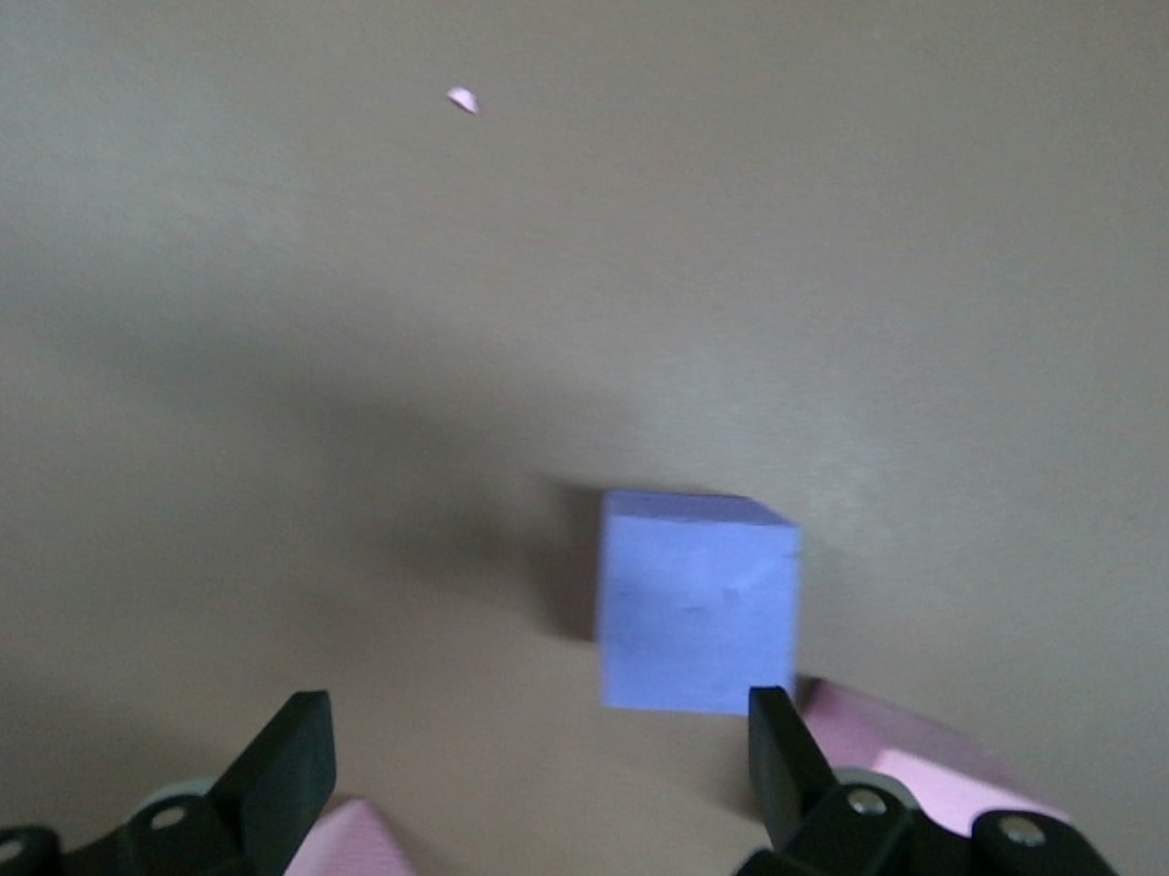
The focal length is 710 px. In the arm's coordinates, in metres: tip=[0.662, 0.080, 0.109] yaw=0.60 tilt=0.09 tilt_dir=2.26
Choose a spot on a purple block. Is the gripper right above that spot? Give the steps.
Purple block: at (700, 570)
Where the gripper would land: (561, 587)
Gap right in the picture ≈ 0.045 m
Gap up in the picture ≈ 0.018 m
Picture right, in the arm's axes = (cos(yaw), sin(yaw)) = (cos(0.60), sin(0.60)) = (0.825, 0.565)
Picture up, in the arm's axes = (-sin(yaw), cos(yaw)) = (-0.565, 0.825)
Move = gap right × picture right + gap up × picture up = 0.045 × (0.825, 0.565) + 0.018 × (-0.565, 0.825) = (0.027, 0.040) m
Target = tip + move = (0.662, 0.080) + (0.027, 0.040) = (0.689, 0.120) m
Distance to move = √(0.027² + 0.040²) = 0.048 m
Lined up (within 0.02 m)? 0.048 ≥ 0.02, so no
